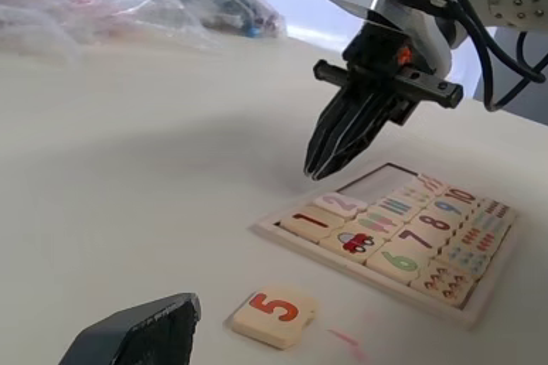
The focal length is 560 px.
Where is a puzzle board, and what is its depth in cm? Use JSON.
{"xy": [425, 238], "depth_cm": 33.7}
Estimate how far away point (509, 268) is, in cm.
33.8
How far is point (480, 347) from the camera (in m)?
0.256
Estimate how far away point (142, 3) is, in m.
0.599
